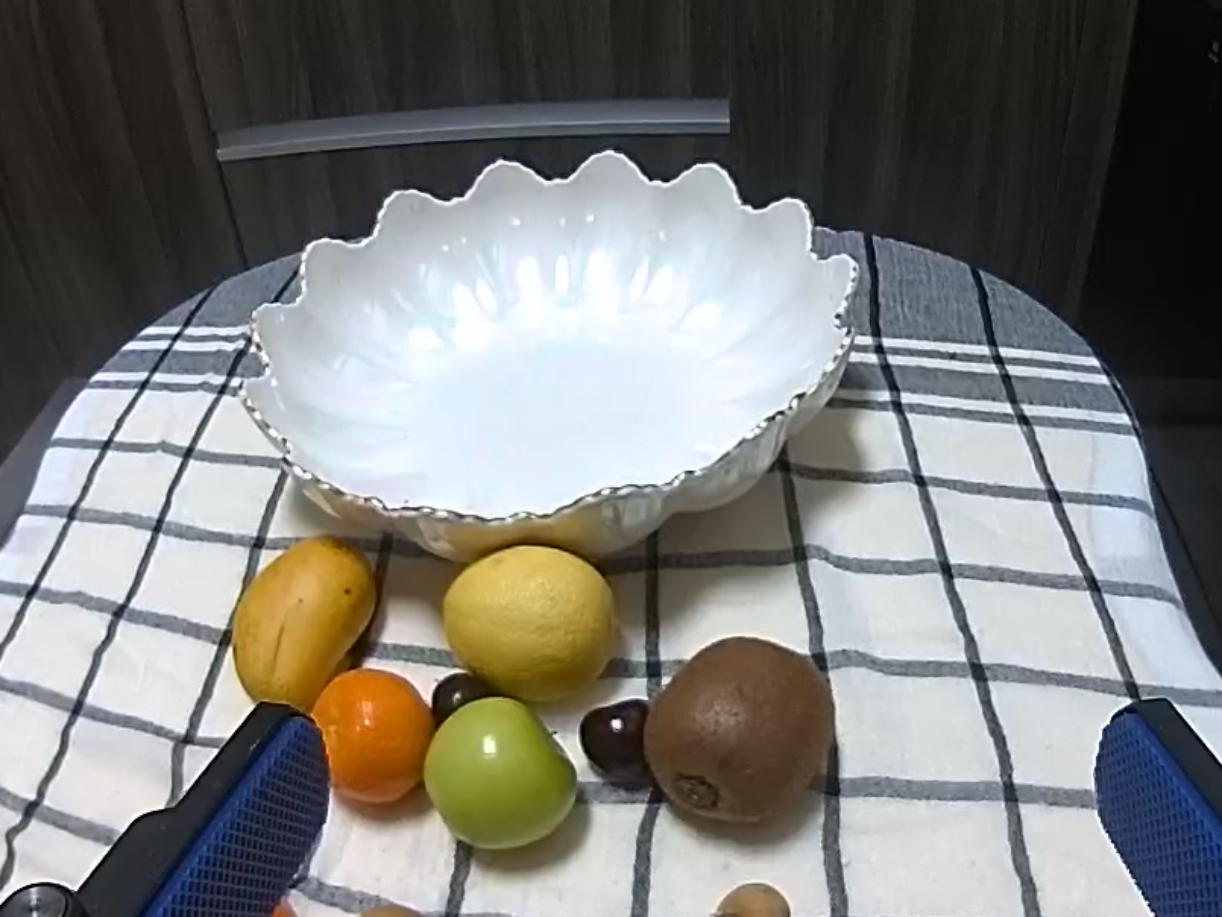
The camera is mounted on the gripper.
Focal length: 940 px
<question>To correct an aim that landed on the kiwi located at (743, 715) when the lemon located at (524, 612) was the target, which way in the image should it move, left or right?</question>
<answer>Left.</answer>
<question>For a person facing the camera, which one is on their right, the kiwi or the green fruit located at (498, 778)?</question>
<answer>The green fruit.</answer>
